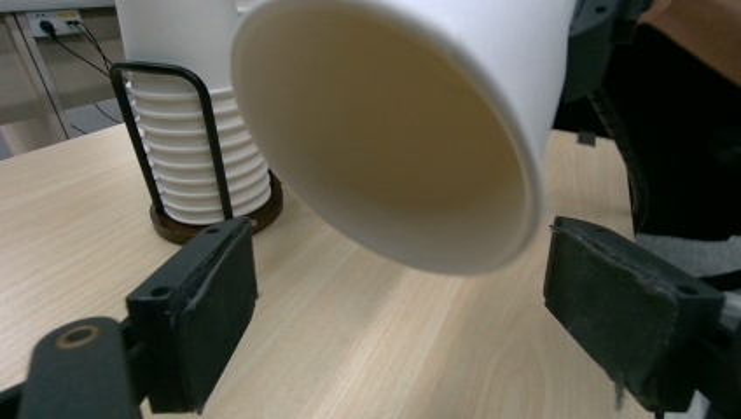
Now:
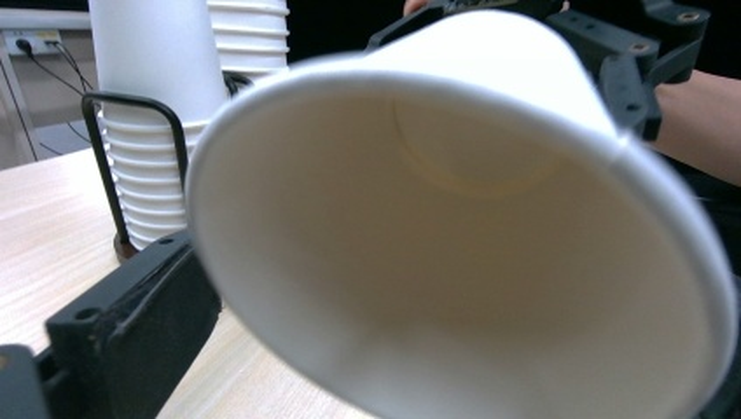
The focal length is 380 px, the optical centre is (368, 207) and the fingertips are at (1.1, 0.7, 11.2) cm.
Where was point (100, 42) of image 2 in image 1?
[123, 11]
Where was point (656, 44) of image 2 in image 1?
out of view
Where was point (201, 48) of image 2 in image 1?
[220, 14]
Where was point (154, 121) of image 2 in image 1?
[181, 88]
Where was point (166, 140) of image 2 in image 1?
[194, 108]
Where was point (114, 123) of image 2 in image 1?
[142, 92]
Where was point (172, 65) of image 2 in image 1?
[194, 31]
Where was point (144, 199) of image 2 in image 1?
[176, 169]
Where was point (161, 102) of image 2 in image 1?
[186, 68]
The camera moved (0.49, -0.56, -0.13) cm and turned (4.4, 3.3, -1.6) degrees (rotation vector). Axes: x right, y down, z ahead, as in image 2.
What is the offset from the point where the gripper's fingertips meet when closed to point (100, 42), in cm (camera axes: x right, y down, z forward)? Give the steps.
Match in image 1: (123, 11)
Lens distortion: small, but there's too little parallax to triangulate reliably
Estimated depth ≈ 21.8 cm
Right of the camera ≈ -15.6 cm
Down from the camera ≈ -9.6 cm
Offset = (right, down, depth) - fingertips = (-15.6, -9.6, 21.8) - (1.1, 0.7, 11.2) = (-16.7, -10.3, 10.6) cm
If I closed now, would that point be between the fingertips? no
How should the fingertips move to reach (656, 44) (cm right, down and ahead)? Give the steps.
Match in image 1: out of view, so can't triangulate
Estimated depth ≈ 12.1 cm
Right of the camera ≈ 9.3 cm
Down from the camera ≈ -5.3 cm
Offset = (right, down, depth) - fingertips = (9.3, -5.3, 12.1) - (1.1, 0.7, 11.2) = (8.2, -6.0, 0.9) cm
If I closed now, would that point be between the fingertips? no
